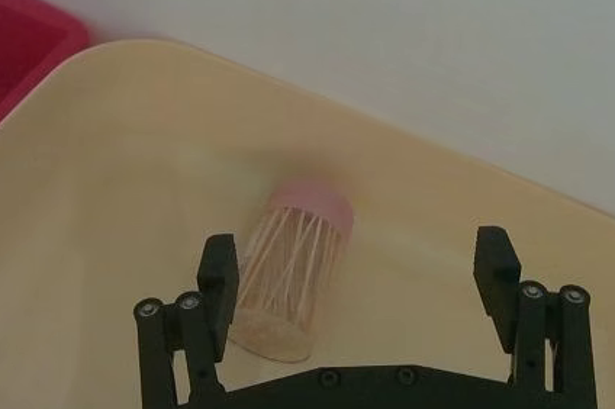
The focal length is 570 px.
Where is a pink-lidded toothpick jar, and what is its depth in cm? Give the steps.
Location: (293, 270)
Endpoints: (257, 354), (317, 181)
Apparent size = sqrt((317 - 257)^2 + (354 - 181)^2) = 183 px
True size: about 9.3 cm
Depth = focal length * true size / apparent size = 570 * 9.3 / 183 = 29.0 cm
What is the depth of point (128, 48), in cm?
28.3
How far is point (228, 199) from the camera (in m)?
0.322
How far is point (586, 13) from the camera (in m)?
0.227
